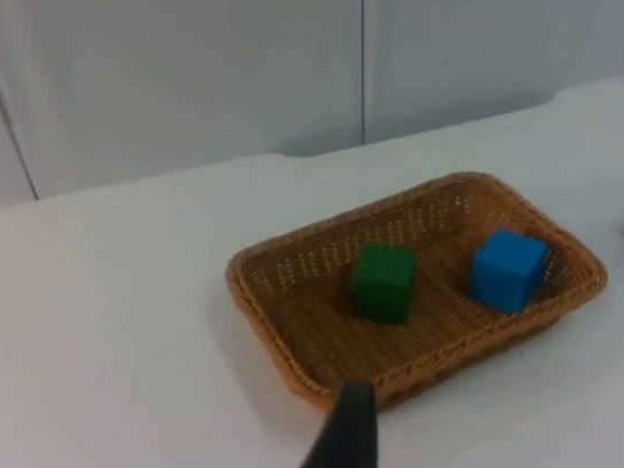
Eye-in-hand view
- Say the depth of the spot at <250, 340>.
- 0.626 meters
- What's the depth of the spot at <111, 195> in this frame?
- 0.806 meters
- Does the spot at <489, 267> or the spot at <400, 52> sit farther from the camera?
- the spot at <400, 52>
